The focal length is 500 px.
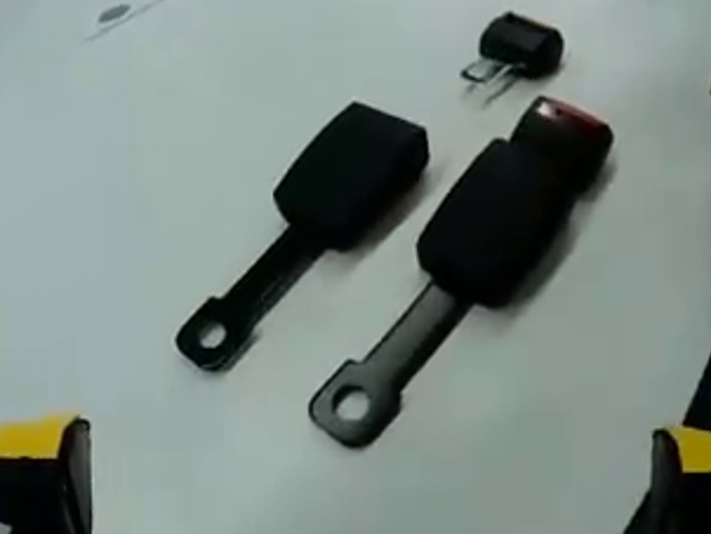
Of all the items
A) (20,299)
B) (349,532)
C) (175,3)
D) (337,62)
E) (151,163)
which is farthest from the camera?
(175,3)

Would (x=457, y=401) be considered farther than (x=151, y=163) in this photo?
No

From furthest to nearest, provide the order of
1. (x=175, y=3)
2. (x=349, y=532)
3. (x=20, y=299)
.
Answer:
(x=175, y=3)
(x=20, y=299)
(x=349, y=532)

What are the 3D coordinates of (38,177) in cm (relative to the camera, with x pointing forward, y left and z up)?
(30.2, 22.6, 5.5)

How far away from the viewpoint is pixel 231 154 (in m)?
0.293

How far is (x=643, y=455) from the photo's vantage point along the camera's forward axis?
0.567 ft

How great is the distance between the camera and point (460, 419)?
0.194 m

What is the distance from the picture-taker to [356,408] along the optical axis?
7.78 inches

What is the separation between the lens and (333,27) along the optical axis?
0.369 m

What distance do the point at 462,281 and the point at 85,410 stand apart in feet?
0.600

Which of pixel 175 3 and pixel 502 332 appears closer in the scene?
pixel 502 332

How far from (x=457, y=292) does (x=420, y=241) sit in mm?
28

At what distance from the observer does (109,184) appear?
0.288 m

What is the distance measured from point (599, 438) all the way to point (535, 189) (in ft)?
0.373

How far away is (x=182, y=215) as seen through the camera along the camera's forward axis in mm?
268

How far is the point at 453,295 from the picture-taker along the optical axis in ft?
0.723

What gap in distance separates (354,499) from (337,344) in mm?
69

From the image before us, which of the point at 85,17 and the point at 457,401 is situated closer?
the point at 457,401

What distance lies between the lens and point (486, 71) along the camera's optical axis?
1.039 ft

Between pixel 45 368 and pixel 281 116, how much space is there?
0.683 ft

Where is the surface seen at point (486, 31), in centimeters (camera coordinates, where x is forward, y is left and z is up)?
(31.9, -9.3, 16.5)

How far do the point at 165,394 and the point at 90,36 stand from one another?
40.0cm

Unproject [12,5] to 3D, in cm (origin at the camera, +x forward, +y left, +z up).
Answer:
(53.4, 51.1, 35.7)
